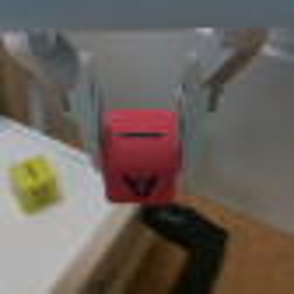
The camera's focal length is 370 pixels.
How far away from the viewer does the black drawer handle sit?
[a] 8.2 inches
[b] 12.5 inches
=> b
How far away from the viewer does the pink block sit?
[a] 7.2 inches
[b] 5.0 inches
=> a
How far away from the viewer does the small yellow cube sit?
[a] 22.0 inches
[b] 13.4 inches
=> b
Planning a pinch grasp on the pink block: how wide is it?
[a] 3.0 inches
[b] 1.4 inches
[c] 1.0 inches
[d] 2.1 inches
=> b
